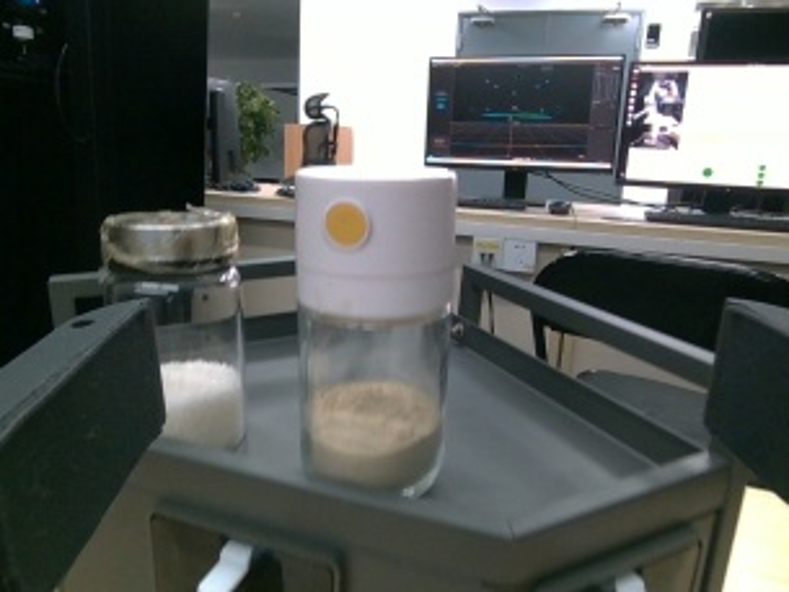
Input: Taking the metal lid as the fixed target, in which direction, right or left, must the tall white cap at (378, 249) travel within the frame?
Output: left
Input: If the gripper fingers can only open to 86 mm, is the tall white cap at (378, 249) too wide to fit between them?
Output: no
